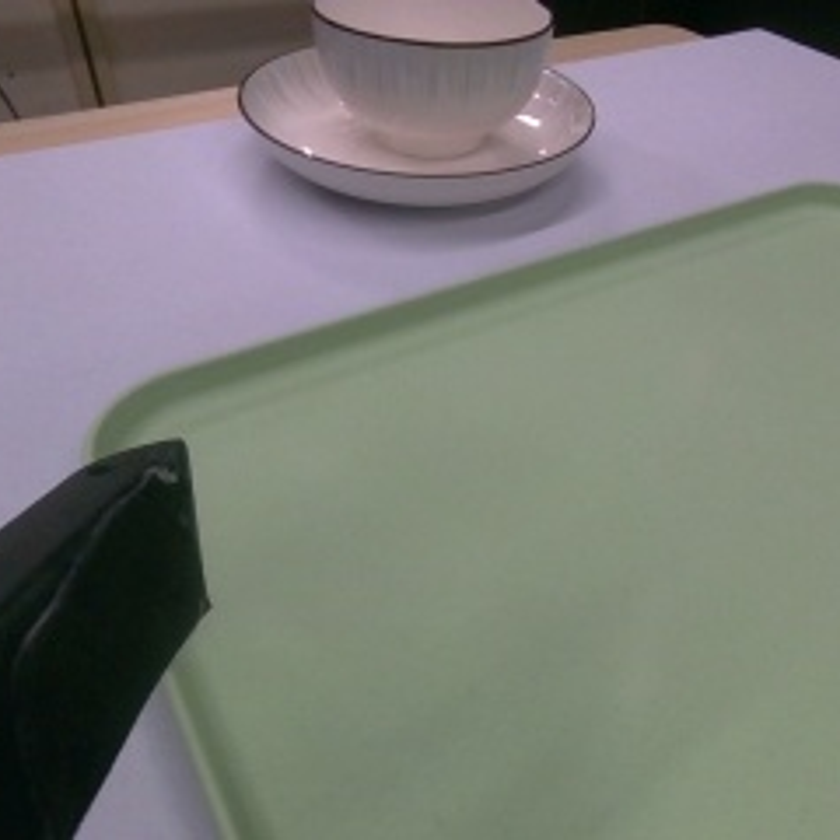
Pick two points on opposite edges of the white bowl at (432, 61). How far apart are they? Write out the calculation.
Actual size ≈ 9.6 cm
Edges: (330, 78), (537, 78)
Size in the image = 537 - 330 = 207 px
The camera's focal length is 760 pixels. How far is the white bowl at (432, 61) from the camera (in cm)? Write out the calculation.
Distance from the camera = focal length · actual size / size in the image = 760 · 9.6 / 207 = 35.2 cm
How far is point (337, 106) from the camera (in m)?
0.430
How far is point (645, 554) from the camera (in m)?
0.221
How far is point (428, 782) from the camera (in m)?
0.171
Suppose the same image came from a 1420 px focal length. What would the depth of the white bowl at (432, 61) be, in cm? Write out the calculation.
Distance from the camera = focal length · actual size / size in the image = 1420 · 9.6 / 207 = 65.9 cm
